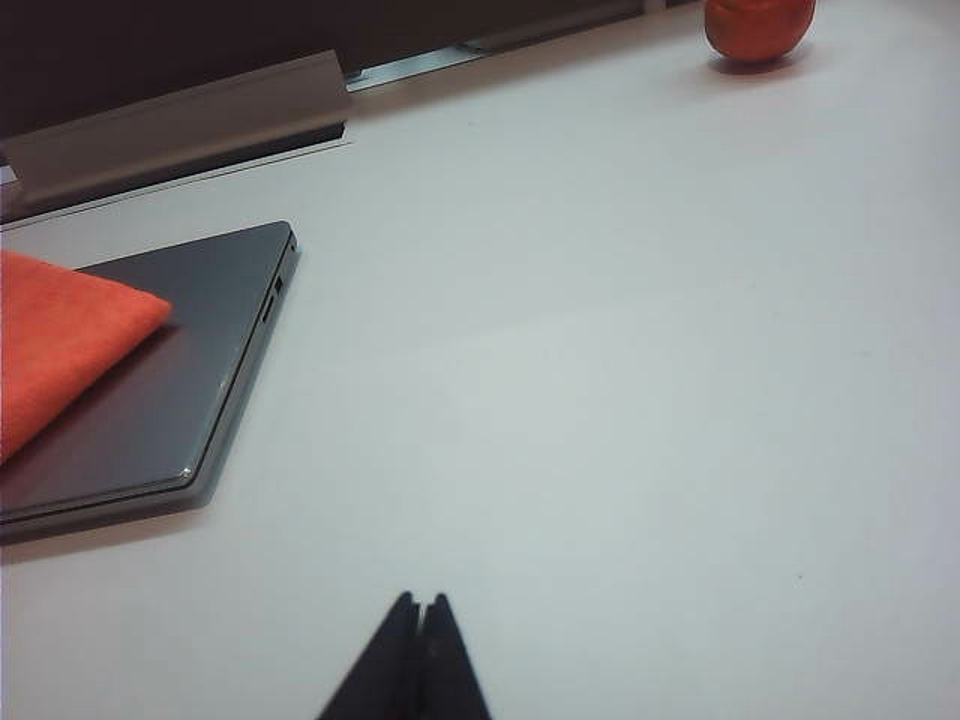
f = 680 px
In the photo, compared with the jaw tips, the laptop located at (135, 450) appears higher.
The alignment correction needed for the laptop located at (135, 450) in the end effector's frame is 5.9 inches to the left and 4.3 inches down.
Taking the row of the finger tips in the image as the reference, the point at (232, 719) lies below it.
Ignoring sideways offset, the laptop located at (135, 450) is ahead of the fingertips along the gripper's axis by 6.7 inches.
